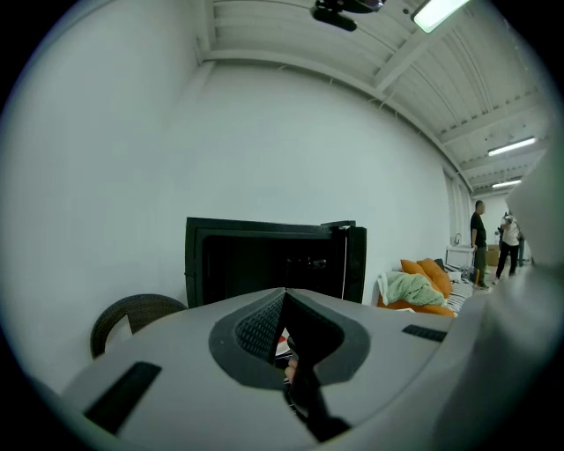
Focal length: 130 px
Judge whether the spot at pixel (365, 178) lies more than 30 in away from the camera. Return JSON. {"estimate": true}
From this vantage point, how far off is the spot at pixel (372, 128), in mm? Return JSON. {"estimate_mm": 1126}
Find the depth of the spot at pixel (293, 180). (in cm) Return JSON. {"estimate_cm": 89.2}
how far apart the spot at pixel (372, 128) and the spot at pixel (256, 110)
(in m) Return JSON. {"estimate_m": 1.227}
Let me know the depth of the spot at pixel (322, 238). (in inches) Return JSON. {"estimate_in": 12.9}
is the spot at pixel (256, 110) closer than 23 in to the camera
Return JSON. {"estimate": false}
